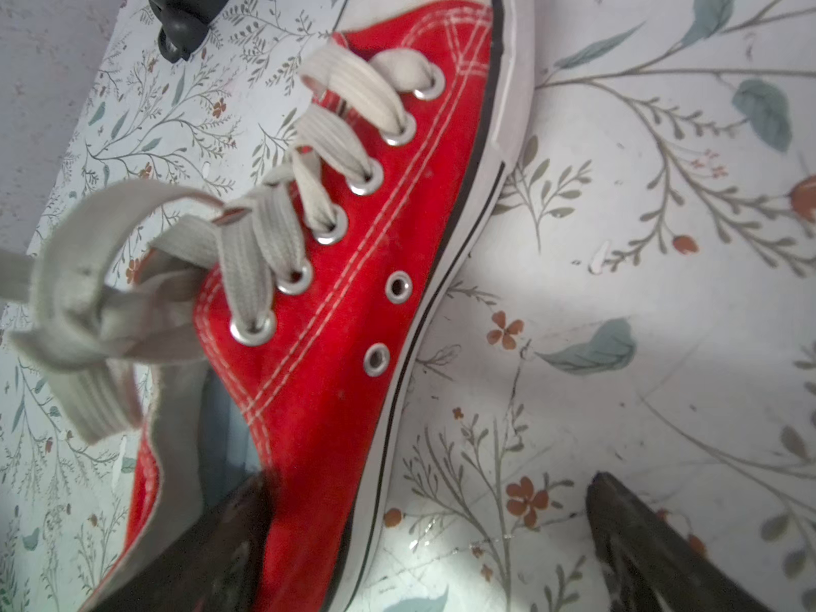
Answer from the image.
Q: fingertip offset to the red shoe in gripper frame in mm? left 30 millimeters, up 38 millimeters and forward 7 millimeters
